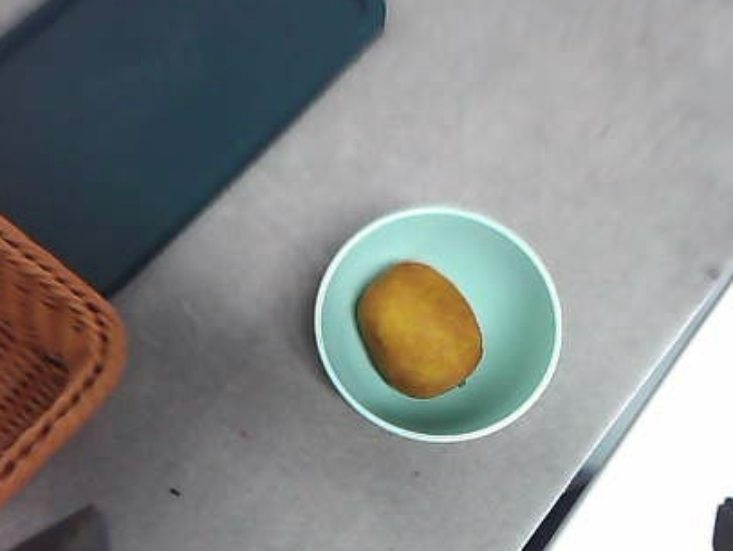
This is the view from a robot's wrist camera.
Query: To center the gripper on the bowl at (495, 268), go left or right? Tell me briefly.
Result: The bowl is positioned to the gripper's right.
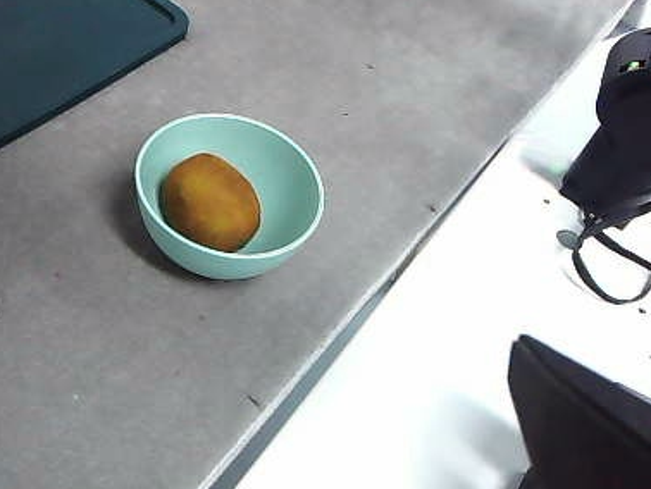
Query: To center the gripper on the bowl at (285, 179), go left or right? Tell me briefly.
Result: The bowl is positioned to the gripper's right.
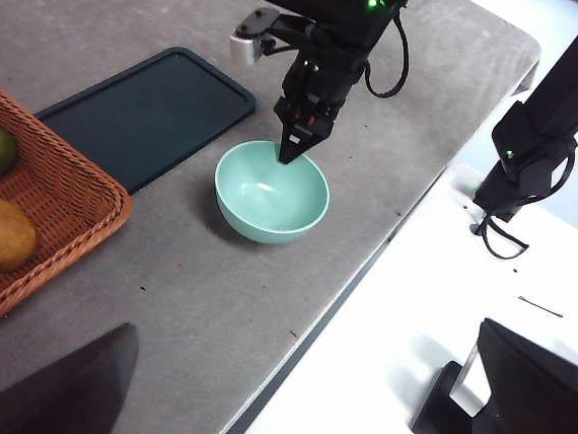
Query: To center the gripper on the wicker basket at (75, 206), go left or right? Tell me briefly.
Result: The wicker basket is positioned to the gripper's left.
